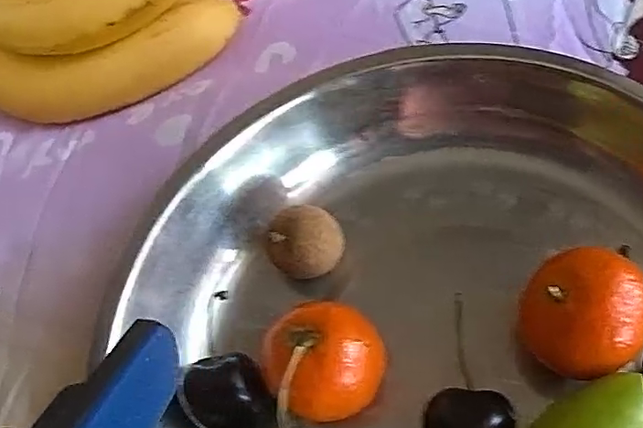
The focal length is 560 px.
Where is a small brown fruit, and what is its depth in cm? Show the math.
Position in the image: (305, 239)
Edge pixels: (266, 249), (342, 234)
Apparent span = √((342 − 266)² + (249 − 234)²) = 77 px
Real span ≈ 2.7 cm
Depth = focal length × real span / apparent span = 560 × 2.7 / 77 = 19.6 cm
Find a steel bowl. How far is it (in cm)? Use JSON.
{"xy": [458, 164], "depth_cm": 21.9}
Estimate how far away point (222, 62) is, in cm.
27.1
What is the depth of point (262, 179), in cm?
20.5
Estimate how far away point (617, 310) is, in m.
0.15
